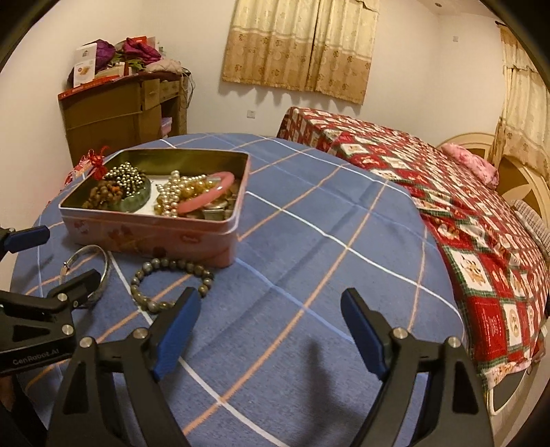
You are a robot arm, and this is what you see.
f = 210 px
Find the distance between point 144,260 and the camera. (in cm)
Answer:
The camera is 16.5 centimetres from point 144,260.
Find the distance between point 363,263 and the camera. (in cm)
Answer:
The camera is 19.6 centimetres from point 363,263.
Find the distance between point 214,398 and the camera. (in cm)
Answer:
The camera is 9.5 centimetres from point 214,398.
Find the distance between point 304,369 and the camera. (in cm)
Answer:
The camera is 11.7 centimetres from point 304,369.
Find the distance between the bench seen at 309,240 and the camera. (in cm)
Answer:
The camera is 21.4 centimetres from the bench seen at 309,240.
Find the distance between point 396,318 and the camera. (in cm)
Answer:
The camera is 14.5 centimetres from point 396,318.
